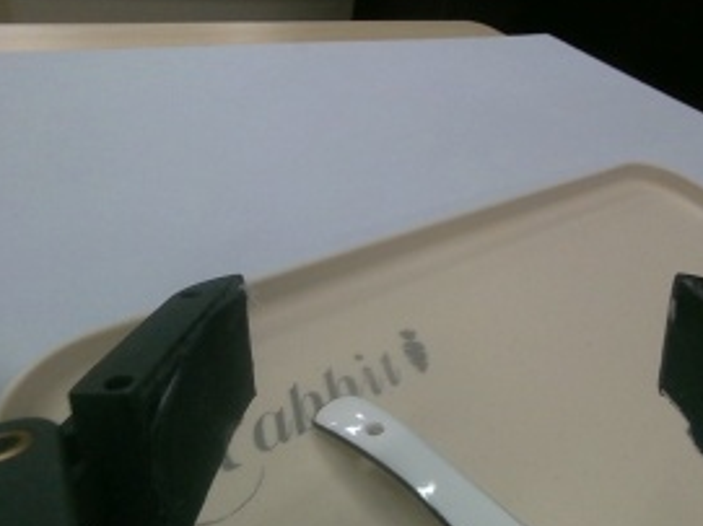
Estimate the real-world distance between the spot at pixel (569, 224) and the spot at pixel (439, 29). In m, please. Around 0.391 m.
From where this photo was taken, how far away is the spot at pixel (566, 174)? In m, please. Around 0.343 m.
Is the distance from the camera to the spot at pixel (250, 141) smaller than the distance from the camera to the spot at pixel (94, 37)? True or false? True.
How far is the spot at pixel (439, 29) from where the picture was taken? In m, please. Around 0.606 m.
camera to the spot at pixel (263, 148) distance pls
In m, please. Around 0.299 m.
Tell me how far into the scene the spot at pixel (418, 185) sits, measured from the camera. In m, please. Around 0.300 m.
